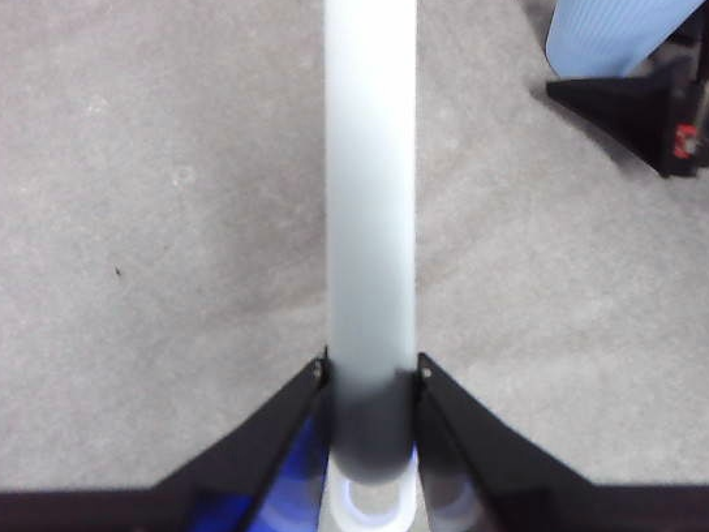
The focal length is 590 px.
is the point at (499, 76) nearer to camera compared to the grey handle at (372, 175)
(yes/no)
No

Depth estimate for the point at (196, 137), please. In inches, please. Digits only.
14.3

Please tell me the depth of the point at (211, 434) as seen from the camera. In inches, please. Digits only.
12.2

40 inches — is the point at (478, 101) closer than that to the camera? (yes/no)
Yes

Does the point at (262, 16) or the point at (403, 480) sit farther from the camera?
point at (262, 16)

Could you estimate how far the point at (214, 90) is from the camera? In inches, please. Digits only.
14.7

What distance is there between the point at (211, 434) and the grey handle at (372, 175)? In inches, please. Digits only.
9.4

